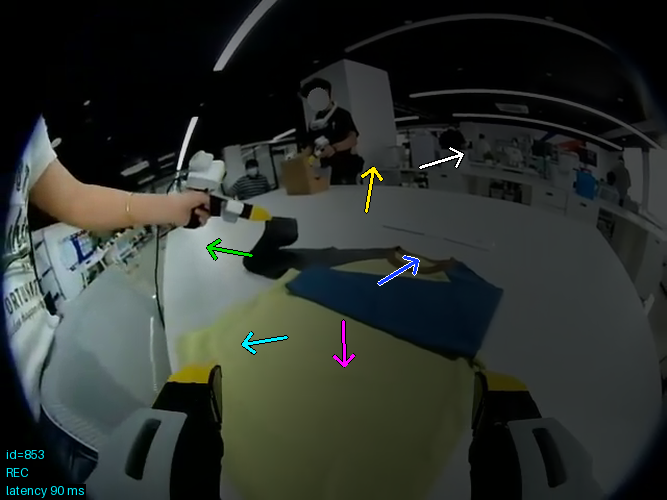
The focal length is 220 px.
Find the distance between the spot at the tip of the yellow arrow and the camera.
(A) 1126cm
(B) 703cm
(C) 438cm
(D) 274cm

D

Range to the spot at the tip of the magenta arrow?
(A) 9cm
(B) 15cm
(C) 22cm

C

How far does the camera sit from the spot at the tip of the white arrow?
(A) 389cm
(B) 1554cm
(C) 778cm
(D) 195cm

D

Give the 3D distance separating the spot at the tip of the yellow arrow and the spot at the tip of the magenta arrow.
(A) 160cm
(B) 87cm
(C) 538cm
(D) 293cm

D

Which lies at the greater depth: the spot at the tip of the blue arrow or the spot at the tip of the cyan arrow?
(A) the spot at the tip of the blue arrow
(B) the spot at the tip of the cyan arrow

A

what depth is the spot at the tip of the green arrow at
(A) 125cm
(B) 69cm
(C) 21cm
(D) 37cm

B

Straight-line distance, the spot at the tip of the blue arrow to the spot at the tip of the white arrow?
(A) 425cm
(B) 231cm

B

